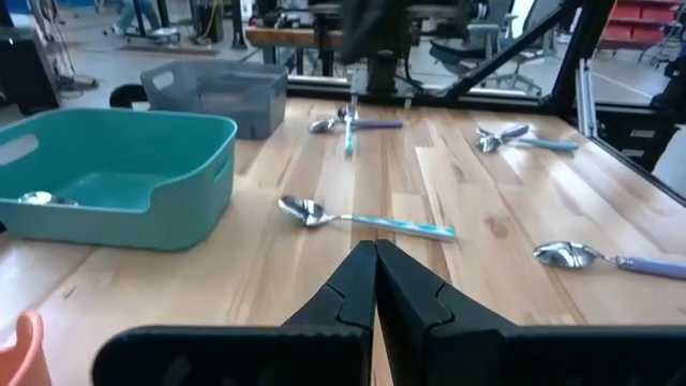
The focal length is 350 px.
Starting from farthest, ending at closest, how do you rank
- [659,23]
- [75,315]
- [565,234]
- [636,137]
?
1. [659,23]
2. [636,137]
3. [565,234]
4. [75,315]

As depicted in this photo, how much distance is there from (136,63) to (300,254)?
444.1cm

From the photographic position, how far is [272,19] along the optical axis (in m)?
1.692

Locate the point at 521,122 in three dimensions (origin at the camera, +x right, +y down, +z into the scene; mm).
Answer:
(334, -139, 655)

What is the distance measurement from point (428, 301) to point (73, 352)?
10.21 inches

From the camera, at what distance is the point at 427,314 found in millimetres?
62

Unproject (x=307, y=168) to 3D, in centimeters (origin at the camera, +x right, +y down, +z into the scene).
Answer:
(-4.9, -3.5, 45.1)

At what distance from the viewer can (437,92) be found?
27.99 inches

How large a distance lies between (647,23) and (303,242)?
231.03 inches

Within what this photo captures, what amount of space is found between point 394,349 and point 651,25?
602.4 centimetres

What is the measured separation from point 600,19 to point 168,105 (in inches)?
28.71

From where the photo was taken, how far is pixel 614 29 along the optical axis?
4342mm

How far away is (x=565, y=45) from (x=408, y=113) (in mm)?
316

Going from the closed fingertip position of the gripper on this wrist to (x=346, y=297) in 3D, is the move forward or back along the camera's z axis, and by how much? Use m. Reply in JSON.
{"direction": "back", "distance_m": 0.042}

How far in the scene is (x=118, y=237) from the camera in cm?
29.1

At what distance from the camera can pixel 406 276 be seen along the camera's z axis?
7.8cm

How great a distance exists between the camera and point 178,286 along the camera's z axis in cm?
27.3

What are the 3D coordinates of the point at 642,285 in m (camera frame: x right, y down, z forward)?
(0.261, 0.078, 0.301)

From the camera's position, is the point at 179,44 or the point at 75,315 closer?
the point at 75,315

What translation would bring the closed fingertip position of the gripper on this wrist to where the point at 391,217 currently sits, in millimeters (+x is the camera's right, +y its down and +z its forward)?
(39, 3, 261)

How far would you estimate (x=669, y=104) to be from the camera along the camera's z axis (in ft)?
2.227

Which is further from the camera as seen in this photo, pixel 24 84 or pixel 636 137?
pixel 24 84

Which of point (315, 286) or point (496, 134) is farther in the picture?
point (496, 134)

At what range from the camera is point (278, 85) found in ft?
1.744

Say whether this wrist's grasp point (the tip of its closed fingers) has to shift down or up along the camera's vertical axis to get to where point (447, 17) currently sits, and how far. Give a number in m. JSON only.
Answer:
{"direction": "up", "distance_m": 0.188}

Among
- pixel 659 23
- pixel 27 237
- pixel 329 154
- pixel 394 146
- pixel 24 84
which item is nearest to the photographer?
pixel 27 237

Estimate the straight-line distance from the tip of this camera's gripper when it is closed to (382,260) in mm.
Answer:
21
